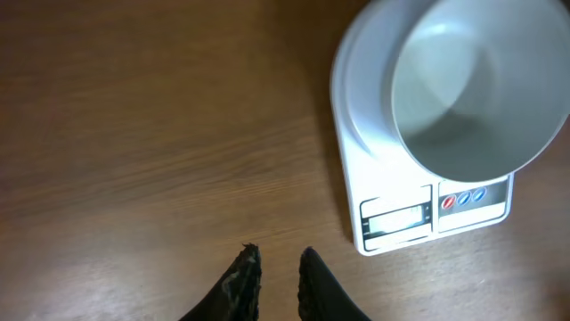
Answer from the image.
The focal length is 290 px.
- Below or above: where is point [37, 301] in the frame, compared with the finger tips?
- Below.
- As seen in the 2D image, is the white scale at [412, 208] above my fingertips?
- Yes.
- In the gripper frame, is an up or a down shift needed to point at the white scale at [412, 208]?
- Down.
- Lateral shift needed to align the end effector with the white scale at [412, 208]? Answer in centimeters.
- 11.6 centimeters to the right.
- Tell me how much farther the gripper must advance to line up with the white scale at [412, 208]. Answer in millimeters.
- Around 147 millimeters.
